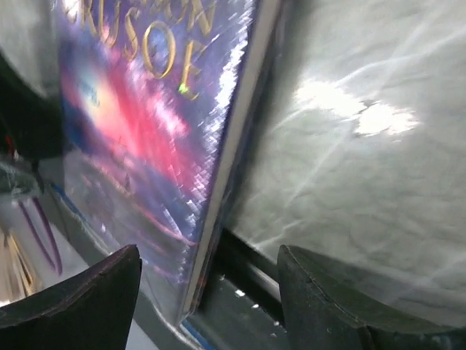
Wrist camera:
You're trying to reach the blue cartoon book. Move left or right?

Left.

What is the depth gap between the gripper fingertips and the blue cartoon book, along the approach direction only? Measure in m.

~0.056m.

